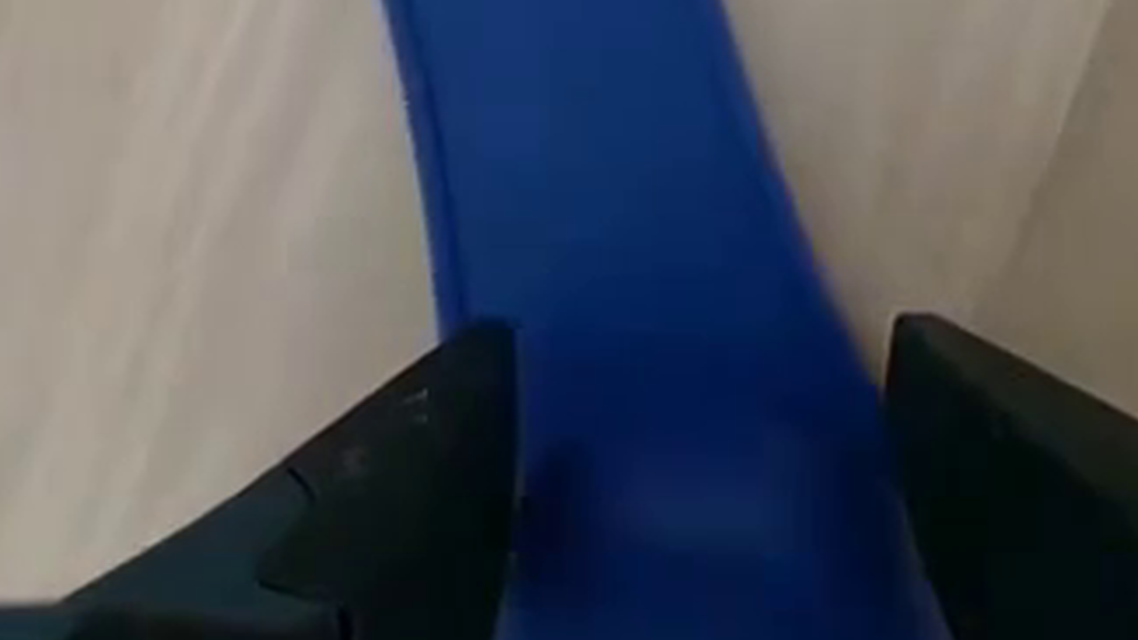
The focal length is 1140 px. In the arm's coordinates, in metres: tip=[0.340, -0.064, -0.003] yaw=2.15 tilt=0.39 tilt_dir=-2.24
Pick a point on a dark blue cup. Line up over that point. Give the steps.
Dark blue cup: at (632, 351)
Where the gripper would land: (708, 384)
Offset right in the image ≈ -0.008 m
Offset up in the image ≈ 0.003 m
Image right, in the arm's axes = (cos(yaw), sin(yaw)) = (cos(2.15), sin(2.15)) = (-0.547, 0.837)
Image up, in the arm's axes = (-sin(yaw), cos(yaw)) = (-0.837, -0.547)
Move = offset right × image right + offset up × image up = -0.008 × (-0.547, 0.837) + 0.003 × (-0.837, -0.547) = (0.002, -0.008) m
Target = tip + move = (0.340, -0.064) + (0.002, -0.008) = (0.342, -0.072) m
Length of the move = √(0.002² + (-0.008)²) = 0.008 m
Lined up before the move (within 0.02 m)? 0.008 < 0.02, so yes
